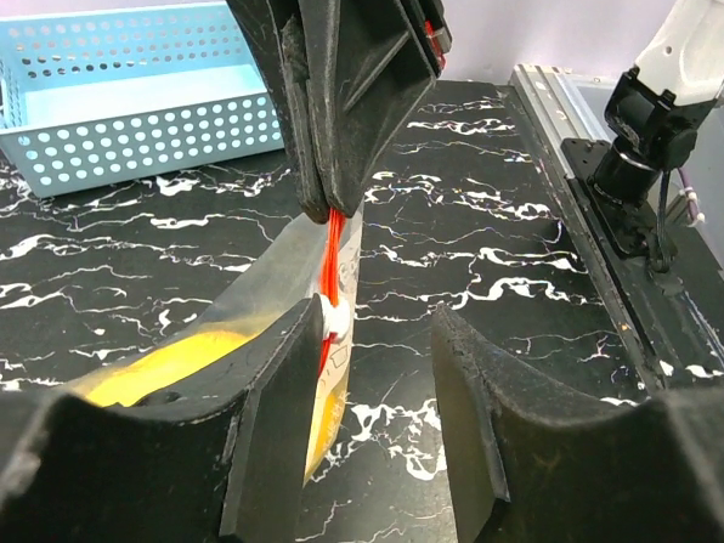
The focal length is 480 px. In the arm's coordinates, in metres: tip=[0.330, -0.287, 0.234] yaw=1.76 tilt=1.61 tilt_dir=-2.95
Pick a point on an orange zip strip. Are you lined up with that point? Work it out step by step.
Orange zip strip: at (331, 270)
Where the gripper would land if lowered vertically: (334, 508)
Gap right in the image ≈ -0.015 m
Gap up in the image ≈ 0.020 m
Image right, in the arm's axes = (cos(yaw), sin(yaw)) = (cos(1.76), sin(1.76)) = (-0.188, 0.982)
Image up, in the arm's axes = (-sin(yaw), cos(yaw)) = (-0.982, -0.188)
Move = gap right * image right + gap up * image up = -0.015 * (-0.188, 0.982) + 0.020 * (-0.982, -0.188) = (-0.017, -0.018) m
Target = tip + move = (0.330, -0.287) + (-0.017, -0.018) = (0.313, -0.305) m
Length of the move = sqrt((-0.017)^2 + (-0.018)^2) = 0.025 m
Lined up (within 0.02 m)? 0.025 >= 0.02, so no
